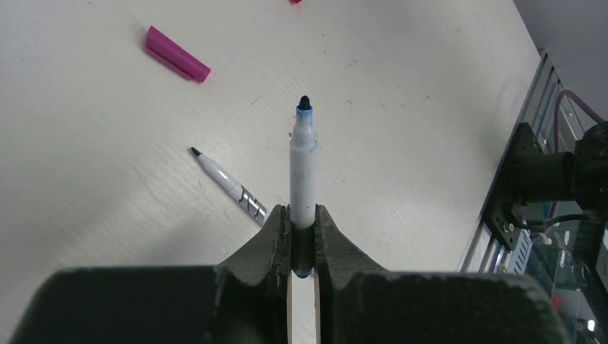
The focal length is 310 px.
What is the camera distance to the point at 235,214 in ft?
0.684

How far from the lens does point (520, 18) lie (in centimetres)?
51.9

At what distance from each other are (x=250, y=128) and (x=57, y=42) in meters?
0.117

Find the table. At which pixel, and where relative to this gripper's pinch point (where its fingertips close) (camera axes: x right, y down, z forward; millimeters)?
[416, 107], offset (117, -90, 182)

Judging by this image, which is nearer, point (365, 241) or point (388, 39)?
point (365, 241)

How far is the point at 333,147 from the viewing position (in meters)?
0.262

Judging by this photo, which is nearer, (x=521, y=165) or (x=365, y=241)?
(x=365, y=241)

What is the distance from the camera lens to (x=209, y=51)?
21.3 centimetres

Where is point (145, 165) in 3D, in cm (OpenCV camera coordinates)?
(-9.6, -0.6, 18.2)

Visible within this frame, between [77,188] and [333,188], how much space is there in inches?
6.72

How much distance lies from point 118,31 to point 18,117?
0.072 metres

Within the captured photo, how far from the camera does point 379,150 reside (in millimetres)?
292

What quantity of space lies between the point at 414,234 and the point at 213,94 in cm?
22.2

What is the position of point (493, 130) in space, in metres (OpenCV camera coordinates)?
(0.251, -0.059, 0.418)

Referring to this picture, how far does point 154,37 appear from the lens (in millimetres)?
186

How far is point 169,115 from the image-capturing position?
19.4 cm

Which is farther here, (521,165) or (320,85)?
(521,165)

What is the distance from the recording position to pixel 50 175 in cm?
15.8

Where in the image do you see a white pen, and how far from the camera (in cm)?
[302,168], 10.3 cm
